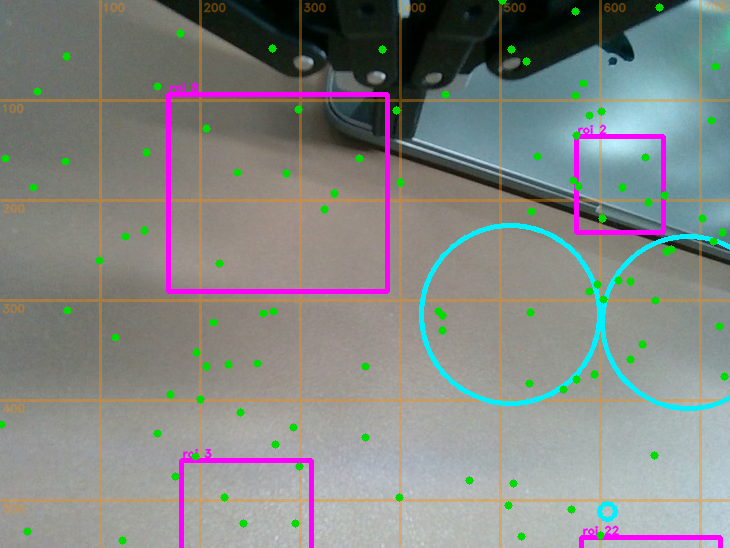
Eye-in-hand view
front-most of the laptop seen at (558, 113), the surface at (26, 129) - the surface at (26, 129)
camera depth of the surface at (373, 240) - 0.154 m
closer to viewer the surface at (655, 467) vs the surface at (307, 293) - the surface at (307, 293)
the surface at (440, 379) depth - 0.146 m
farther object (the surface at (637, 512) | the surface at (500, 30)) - the surface at (637, 512)
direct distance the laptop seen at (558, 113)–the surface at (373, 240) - 0.112 m
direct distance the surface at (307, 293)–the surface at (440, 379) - 0.052 m
